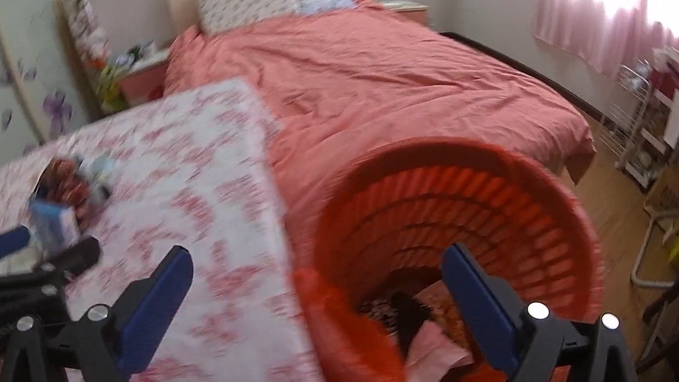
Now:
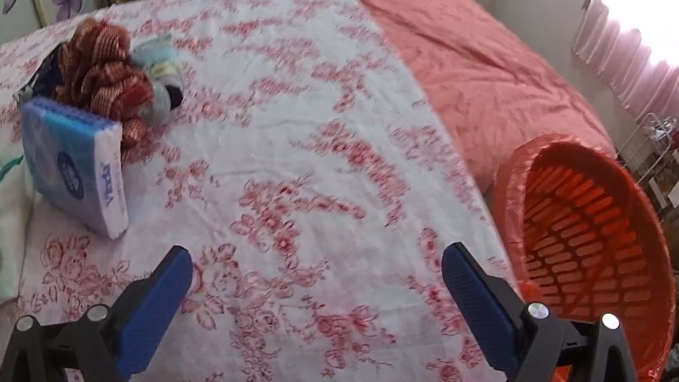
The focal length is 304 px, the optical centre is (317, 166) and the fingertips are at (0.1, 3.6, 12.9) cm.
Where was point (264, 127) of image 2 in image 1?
[149, 199]
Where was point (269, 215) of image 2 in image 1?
[140, 245]
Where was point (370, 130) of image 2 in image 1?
[205, 187]
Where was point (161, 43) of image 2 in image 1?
[103, 157]
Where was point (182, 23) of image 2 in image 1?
[120, 138]
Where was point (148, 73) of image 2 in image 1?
[91, 180]
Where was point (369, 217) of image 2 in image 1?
[188, 238]
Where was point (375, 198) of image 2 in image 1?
[193, 227]
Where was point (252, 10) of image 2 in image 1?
[164, 117]
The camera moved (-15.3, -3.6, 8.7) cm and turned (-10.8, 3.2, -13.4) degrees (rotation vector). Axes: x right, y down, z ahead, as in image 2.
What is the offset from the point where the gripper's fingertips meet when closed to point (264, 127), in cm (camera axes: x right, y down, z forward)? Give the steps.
Match in image 1: (149, 199)
Lens distortion: too large to triangulate
Estimated depth ≈ 17.5 cm
Right of the camera = (x - centre x) × depth / focal length = (264 - 317) × 17.5 / 304 = -3.1 cm
Down from the camera = (y - centre y) × depth / focal length = (127 - 166) × 17.5 / 304 = -2.2 cm
From the fingertips = (right, down, depth) - fingertips = (-3.1, -2.2, 17.5) - (0.1, 3.6, 12.9) = (-3.2, -5.8, 4.6) cm
Would the fingertips close on that exact spot? no
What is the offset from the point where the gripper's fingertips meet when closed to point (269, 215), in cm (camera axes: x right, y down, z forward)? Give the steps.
Match in image 1: (140, 245)
Lens distortion: too large to triangulate
Estimated depth ≈ 13.9 cm
Right of the camera = (x - centre x) × depth / focal length = (269 - 317) × 13.9 / 304 = -2.2 cm
Down from the camera = (y - centre y) × depth / focal length = (215 - 166) × 13.9 / 304 = 2.2 cm
From the fingertips = (right, down, depth) - fingertips = (-2.2, 2.2, 13.9) - (0.1, 3.6, 12.9) = (-2.3, -1.4, 1.0) cm
Would the fingertips close on that exact spot? maybe
